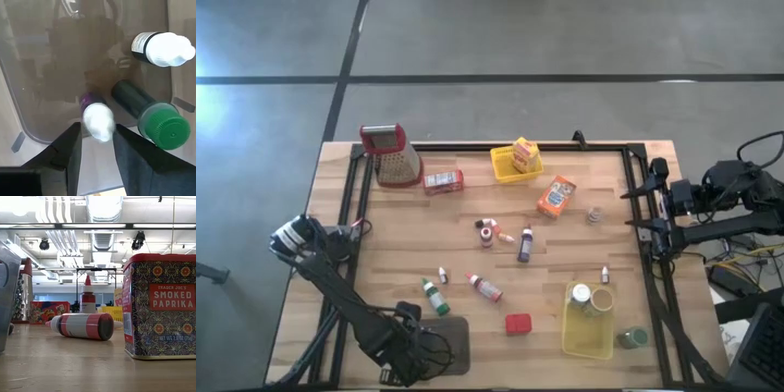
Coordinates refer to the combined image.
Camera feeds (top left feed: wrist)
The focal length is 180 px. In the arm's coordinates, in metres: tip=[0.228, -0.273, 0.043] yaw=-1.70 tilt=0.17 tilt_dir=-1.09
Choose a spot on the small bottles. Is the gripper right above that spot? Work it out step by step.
Small bottles: at (162, 48)
Spot straight below the gripper: (98, 130)
Offset right in the picture ≈ 0.027 m
Offset up in the picture ≈ 0.048 m
Picture right, in the arm's axes = (cos(yaw), sin(yaw)) = (cos(-1.70), sin(-1.70)) = (-0.129, -0.992)
Picture up, in the arm's axes = (-sin(yaw), cos(yaw)) = (0.992, -0.129)
Move = offset right · picture right + offset up · picture up = 0.027 · (-0.129, -0.992) + 0.048 · (0.992, -0.129) = (0.044, -0.033) m
New position = tip + move = (0.228, -0.273) + (0.044, -0.033) = (0.272, -0.306) m
Length of the move = √(0.044² + (-0.033)²) = 0.055 m
Lined up (within 0.02 m)? 0.055 ≥ 0.02, so no
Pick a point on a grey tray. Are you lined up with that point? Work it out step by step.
Grey tray: at (42, 82)
Spot straight below the gripper: (98, 130)
Offset right in the picture ≈ -0.036 m
Offset up in the picture ≈ 0.026 m
Picture right, in the arm's axes = (cos(yaw), sin(yaw)) = (cos(-1.70), sin(-1.70)) = (-0.129, -0.992)
Picture up, in the arm's axes = (-sin(yaw), cos(yaw)) = (0.992, -0.129)
Move = offset right · picture right + offset up · picture up = -0.036 · (-0.129, -0.992) + 0.026 · (0.992, -0.129) = (0.030, 0.032) m
New position = tip + move = (0.228, -0.273) + (0.030, 0.032) = (0.258, -0.241) m
Length of the move = √(0.030² + 0.032²) = 0.044 m
Lined up (within 0.02 m)? 0.044 ≥ 0.02, so no
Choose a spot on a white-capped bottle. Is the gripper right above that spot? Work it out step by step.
White-capped bottle: at (97, 118)
Spot straight below the gripper: (98, 130)
Offset right in the picture ≈ -0.002 m
Offset up in the picture ≈ 0.010 m
Picture right, in the arm's axes = (cos(yaw), sin(yaw)) = (cos(-1.70), sin(-1.70)) = (-0.129, -0.992)
Picture up, in the arm's axes = (-sin(yaw), cos(yaw)) = (0.992, -0.129)
Move = offset right · picture right + offset up · picture up = -0.002 · (-0.129, -0.992) + 0.010 · (0.992, -0.129) = (0.010, 0.001) m
New position = tip + move = (0.228, -0.273) + (0.010, 0.001) = (0.238, -0.272) m
Length of the move = √(0.010² + 0.001²) = 0.010 m
Lined up (within 0.02 m)? 0.010 < 0.02, so yes
